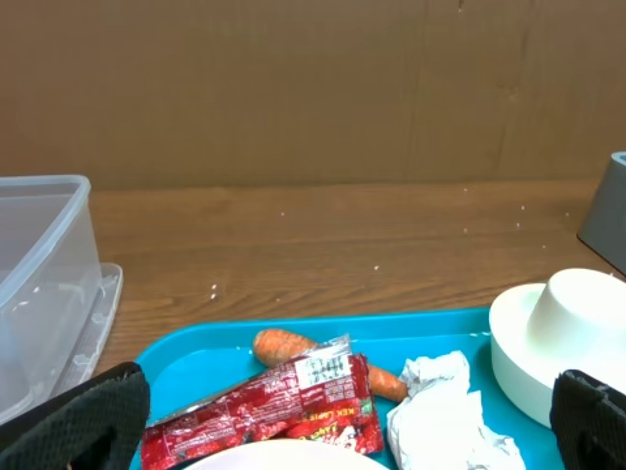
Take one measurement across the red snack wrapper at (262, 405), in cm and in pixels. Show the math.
True span ≈ 11.5 cm
Opposite edges: (177, 412), (372, 397)
Apparent span = sqrt((372 - 177)^2 + (412 - 397)^2) = 196 px
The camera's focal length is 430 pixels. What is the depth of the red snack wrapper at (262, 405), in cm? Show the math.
Depth = focal length * true span / apparent span = 430 * 11.5 / 196 = 25.2 cm
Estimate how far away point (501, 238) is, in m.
0.509
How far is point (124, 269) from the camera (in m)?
0.427
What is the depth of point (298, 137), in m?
0.588
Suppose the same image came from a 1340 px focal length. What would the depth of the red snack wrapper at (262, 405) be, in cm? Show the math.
Depth = focal length * true span / apparent span = 1340 * 11.5 / 196 = 78.6 cm
